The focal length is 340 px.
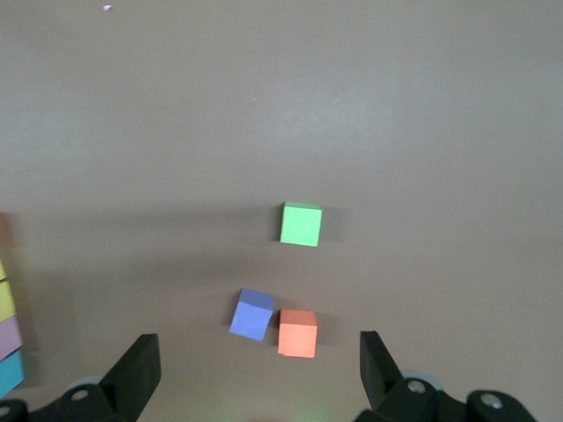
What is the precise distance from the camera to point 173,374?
2.130 ft

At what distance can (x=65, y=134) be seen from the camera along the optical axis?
56.7 centimetres

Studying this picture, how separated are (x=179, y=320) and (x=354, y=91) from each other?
0.512m

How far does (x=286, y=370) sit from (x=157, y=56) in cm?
60.5

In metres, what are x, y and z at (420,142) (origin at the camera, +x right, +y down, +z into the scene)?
(0.237, -0.120, 0.585)

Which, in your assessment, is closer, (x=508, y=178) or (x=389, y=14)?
(x=389, y=14)

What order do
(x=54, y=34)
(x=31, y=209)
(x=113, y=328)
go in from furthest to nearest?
(x=113, y=328)
(x=31, y=209)
(x=54, y=34)

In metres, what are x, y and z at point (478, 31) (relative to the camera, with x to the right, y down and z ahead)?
(0.321, -0.299, 0.555)

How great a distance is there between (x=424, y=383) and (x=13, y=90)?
70.8 centimetres

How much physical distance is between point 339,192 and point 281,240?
135 millimetres

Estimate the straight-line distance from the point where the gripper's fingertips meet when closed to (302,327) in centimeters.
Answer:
43.8

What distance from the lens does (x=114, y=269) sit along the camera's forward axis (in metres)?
0.610

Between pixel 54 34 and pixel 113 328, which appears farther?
pixel 113 328

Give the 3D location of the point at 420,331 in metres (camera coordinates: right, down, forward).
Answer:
(0.262, 0.226, 0.645)

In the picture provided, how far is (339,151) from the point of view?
1.916 ft

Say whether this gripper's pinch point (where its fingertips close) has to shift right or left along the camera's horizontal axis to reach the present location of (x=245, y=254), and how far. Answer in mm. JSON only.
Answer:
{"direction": "left", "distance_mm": 56}

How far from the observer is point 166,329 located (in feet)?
2.074

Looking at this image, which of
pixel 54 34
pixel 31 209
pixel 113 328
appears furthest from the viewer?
pixel 113 328

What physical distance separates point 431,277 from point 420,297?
0.044 meters

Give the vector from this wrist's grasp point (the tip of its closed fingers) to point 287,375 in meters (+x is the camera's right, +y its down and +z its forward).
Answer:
(0.018, 0.256, 0.491)

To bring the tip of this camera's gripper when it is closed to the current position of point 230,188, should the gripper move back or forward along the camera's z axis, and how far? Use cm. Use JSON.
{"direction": "forward", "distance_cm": 42.6}

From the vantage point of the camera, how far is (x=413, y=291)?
631 millimetres

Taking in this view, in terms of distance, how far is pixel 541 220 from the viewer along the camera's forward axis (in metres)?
0.613

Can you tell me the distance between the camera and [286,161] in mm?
585

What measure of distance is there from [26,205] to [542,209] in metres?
0.915

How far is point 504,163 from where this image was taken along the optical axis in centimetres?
59.4

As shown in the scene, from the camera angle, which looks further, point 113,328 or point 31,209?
point 113,328
